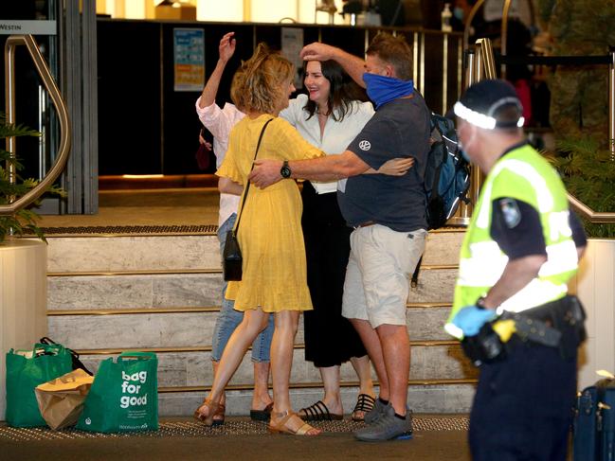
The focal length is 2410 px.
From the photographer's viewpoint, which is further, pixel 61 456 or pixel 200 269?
pixel 200 269

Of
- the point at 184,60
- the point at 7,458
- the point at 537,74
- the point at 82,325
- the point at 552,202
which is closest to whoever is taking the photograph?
the point at 552,202

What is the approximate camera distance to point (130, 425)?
40.7 ft

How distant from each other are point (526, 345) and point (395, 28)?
18877mm

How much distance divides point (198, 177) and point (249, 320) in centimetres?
1321

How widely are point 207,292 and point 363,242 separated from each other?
2686mm

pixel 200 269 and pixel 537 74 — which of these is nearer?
pixel 200 269

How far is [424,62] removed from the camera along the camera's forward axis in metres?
27.0

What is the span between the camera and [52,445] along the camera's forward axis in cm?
1200

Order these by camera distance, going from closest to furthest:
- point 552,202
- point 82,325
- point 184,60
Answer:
point 552,202, point 82,325, point 184,60

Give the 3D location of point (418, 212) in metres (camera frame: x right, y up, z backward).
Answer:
(0.55, 0.09, -12.06)

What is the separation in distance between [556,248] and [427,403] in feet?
20.5

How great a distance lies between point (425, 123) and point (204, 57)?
12796 millimetres

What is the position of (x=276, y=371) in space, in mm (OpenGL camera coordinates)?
(-158, -711, -12149)

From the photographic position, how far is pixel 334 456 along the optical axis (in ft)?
38.0

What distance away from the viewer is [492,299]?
7.45 m

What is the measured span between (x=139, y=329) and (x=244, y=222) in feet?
7.07

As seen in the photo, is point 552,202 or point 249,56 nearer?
point 552,202

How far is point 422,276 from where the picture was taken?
580 inches

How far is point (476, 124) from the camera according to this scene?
766 cm

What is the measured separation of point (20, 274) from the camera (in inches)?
520

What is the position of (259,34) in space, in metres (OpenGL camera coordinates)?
(-0.50, 2.02, -24.81)

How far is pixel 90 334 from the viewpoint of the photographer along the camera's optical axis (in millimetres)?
14054
